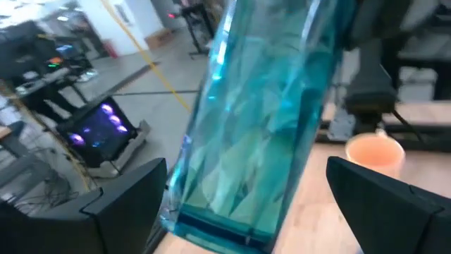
1. The gripper should line up with the tan mug; which way should it move sideways?
right
2. Against the tall translucent teal tumbler, is the tan mug positioned right or left in this shot?
right
3. Which is true of the tall translucent teal tumbler compared with the tan mug: it is farther from the camera, or it is closer to the camera?
closer
